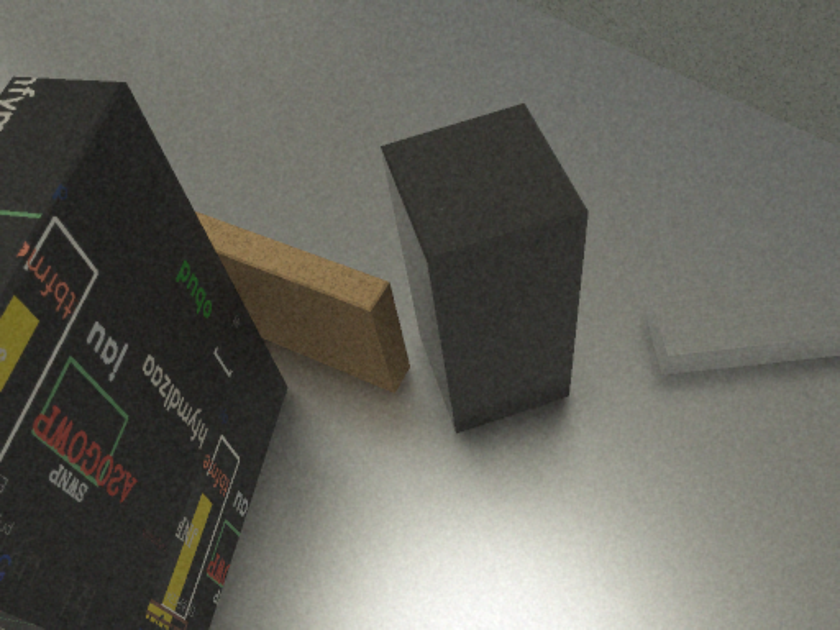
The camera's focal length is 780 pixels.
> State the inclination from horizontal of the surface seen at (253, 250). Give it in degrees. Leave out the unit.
0
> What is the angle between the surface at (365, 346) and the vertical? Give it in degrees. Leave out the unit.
0
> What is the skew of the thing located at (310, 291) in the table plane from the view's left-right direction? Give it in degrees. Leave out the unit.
28
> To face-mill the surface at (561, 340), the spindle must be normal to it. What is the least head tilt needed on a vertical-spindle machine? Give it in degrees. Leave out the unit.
90
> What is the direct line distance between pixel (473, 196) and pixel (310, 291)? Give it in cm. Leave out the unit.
7.9
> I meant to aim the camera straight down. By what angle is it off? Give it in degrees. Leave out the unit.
34
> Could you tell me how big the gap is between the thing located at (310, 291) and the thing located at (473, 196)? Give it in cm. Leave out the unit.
0.8
